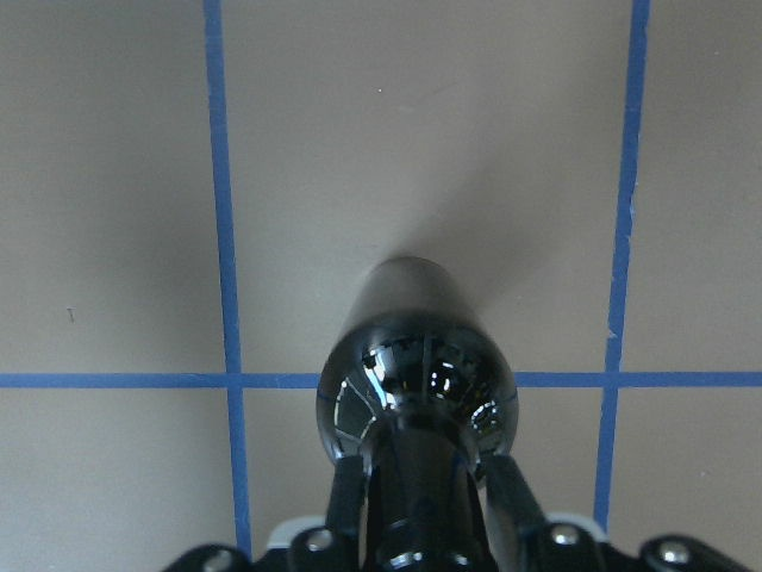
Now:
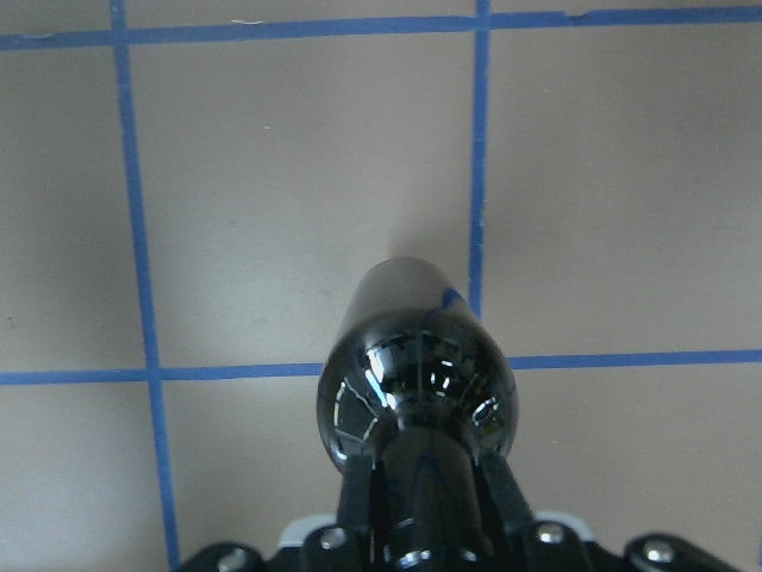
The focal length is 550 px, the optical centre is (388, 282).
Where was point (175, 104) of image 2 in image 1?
[274, 60]
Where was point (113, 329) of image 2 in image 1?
[189, 326]
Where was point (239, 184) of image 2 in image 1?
[345, 157]
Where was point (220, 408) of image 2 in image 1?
[309, 421]
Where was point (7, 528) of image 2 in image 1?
[58, 551]
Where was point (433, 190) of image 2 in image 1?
[579, 167]
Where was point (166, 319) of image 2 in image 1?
[251, 317]
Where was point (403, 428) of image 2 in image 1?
moved
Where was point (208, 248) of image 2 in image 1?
[305, 233]
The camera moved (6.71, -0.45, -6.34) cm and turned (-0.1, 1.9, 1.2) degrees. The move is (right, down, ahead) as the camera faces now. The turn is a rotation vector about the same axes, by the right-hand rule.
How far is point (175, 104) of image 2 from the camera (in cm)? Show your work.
Same point in image 1: (274, 60)
Lens distortion: small
Without the rotation = (274, 60) rotated by (0.1, -1.9, -1.2) degrees = (250, 60)
Shift in x = 250 − 175 = 75 px
Pixels from centre = 250 − 388 = -138 px
Depth = (focal length × move right − pixels from centre × move ahead) ÷ shift = (550 × 6.71 − (-138) × (-6.34)) ÷ 75 = (3690.5 − 874.92) ÷ 75 = 2815.58 ÷ 75 = 37.5 cm
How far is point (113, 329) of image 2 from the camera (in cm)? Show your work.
Same point in image 1: (189, 326)
Lens distortion: small
Without the rotation = (189, 326) rotated by (0.1, -1.9, -1.2) degrees = (169, 330)
Shift in x = 169 − 113 = 56 px
Pixels from centre = 169 − 388 = -219 px
Depth = (focal length × move right − pixels from centre × move ahead) ÷ shift = (550 × 6.71 − (-219) × (-6.34)) ÷ 56 = (3690.5 − 1388.46) ÷ 56 = 2302.04 ÷ 56 = 41.1 cm
